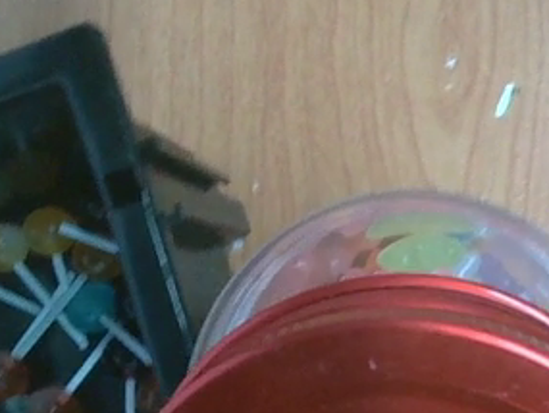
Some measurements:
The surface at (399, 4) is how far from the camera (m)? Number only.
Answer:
0.227
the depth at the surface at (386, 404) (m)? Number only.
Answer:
0.067
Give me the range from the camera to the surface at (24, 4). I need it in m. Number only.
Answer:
0.256
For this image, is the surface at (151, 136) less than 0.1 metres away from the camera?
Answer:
no
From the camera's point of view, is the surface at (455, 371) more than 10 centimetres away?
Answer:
no
